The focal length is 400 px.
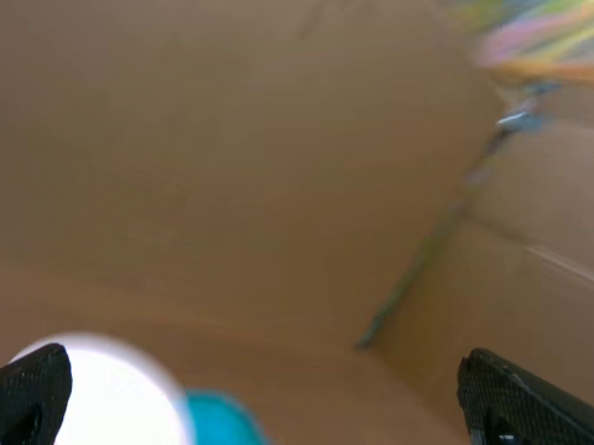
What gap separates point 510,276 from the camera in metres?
0.890

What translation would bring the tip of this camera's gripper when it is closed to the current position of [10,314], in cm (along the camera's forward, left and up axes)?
(34.2, 32.3, -7.3)

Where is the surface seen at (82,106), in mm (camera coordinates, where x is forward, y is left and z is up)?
(519, 289, 156)

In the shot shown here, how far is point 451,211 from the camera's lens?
104.1 cm

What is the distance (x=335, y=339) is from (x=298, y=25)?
72.0 cm

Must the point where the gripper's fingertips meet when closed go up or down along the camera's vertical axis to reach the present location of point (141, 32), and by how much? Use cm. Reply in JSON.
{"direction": "up", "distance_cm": 29.1}

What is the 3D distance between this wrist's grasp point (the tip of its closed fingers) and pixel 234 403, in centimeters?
47.8

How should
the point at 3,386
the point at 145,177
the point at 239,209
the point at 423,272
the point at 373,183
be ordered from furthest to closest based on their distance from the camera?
1. the point at 423,272
2. the point at 373,183
3. the point at 239,209
4. the point at 145,177
5. the point at 3,386

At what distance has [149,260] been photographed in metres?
0.658

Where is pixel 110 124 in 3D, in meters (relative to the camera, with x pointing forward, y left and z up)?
(0.547, 0.263, 0.139)

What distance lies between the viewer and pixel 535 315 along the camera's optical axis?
2.749 feet

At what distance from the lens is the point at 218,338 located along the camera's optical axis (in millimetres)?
674

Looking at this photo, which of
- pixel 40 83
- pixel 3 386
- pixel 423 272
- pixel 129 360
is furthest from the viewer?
pixel 423 272

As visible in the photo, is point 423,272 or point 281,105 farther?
point 423,272

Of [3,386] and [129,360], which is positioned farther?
[129,360]

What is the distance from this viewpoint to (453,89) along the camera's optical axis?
877 millimetres

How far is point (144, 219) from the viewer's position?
62.6 centimetres

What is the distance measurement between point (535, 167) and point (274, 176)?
58.4 cm

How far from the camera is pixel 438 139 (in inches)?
35.98

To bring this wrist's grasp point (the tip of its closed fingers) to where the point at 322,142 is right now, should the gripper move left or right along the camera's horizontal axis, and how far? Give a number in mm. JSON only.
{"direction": "right", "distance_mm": 54}

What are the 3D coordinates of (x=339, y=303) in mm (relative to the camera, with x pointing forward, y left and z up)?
(969, -100, -193)

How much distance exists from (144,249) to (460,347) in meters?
0.718

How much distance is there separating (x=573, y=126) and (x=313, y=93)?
0.568m

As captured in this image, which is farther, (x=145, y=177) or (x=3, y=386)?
(x=145, y=177)

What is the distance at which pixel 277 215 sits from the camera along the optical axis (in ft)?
2.531

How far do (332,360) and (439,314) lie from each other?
0.959 feet

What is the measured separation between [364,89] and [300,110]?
0.464 feet
